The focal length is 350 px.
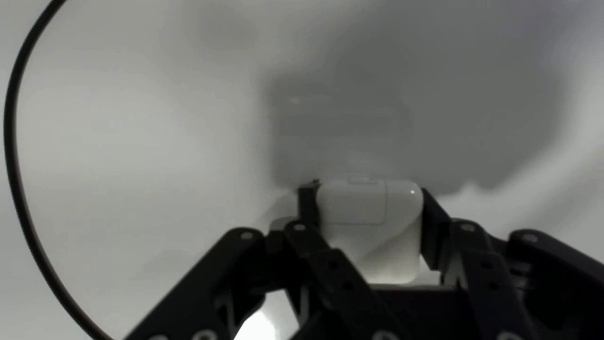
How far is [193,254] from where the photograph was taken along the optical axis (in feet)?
0.583

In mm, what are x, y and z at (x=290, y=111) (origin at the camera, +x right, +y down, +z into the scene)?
(-6, -29, 169)

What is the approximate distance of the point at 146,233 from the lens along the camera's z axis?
0.176 meters

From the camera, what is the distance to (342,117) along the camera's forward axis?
16.9cm

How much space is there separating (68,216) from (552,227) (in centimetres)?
24.5

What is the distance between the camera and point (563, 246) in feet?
0.373

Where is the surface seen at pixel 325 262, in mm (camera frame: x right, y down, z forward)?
(6, 26, 97)

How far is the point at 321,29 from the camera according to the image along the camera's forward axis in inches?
6.45

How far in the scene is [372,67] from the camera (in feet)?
0.544

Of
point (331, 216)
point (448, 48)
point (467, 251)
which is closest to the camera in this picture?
point (467, 251)

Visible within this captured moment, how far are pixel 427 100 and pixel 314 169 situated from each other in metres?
0.064

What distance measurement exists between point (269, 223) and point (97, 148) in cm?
9.3

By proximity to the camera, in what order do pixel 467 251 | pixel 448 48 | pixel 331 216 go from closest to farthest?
1. pixel 467 251
2. pixel 331 216
3. pixel 448 48

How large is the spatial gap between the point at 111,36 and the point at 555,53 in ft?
0.693

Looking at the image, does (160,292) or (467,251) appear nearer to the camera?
(467,251)

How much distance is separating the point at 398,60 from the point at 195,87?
0.098m

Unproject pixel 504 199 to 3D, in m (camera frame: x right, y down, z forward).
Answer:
(0.101, 0.014, 0.174)

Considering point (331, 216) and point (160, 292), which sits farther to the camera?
point (160, 292)

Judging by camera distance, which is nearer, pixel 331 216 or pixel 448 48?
pixel 331 216

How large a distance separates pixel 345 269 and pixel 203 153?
0.343 ft

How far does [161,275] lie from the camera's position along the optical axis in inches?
7.05

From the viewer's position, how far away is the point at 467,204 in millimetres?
174

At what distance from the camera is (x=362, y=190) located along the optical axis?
140mm
